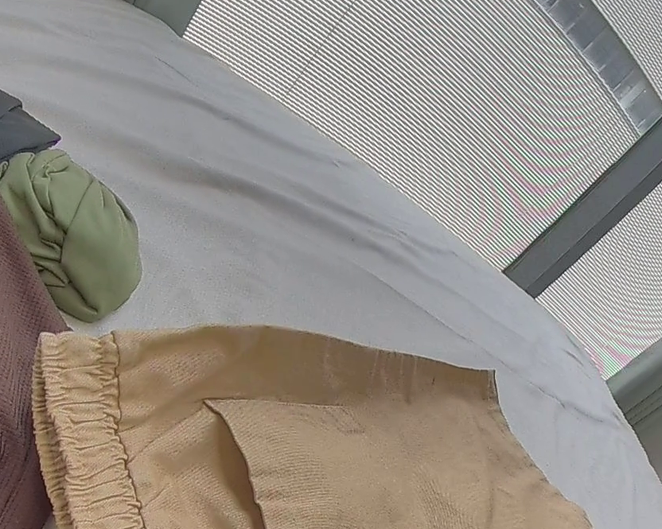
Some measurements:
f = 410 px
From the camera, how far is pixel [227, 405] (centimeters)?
20
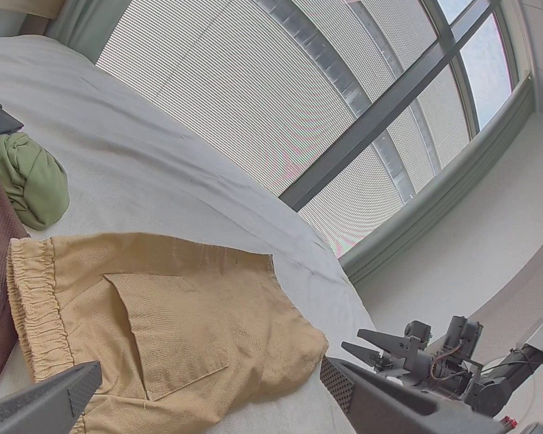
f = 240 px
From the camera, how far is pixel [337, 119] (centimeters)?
144
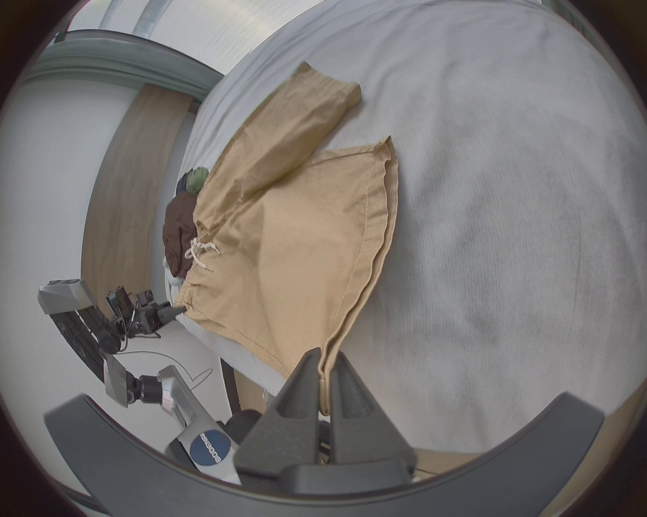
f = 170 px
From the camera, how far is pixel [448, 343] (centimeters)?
13
